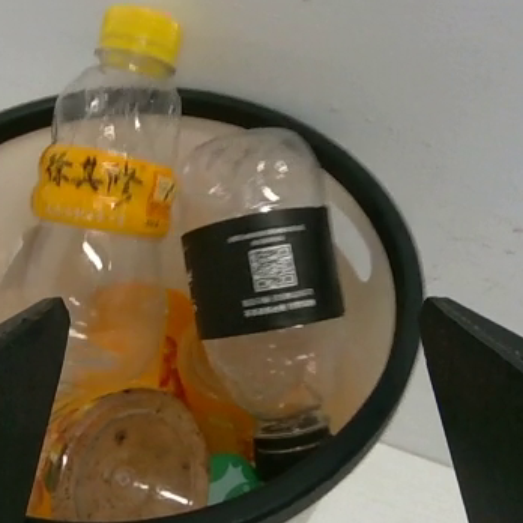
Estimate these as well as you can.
Answer: to be horizontally centred in the photo, the yellow-capped bottle moves right.
Along the image's vertical axis, the cap at (139, 29) is displaced from the yellow-capped bottle in this direction: up.
to get centred horizontally in the frame, the cap at (139, 29) needs to go right.
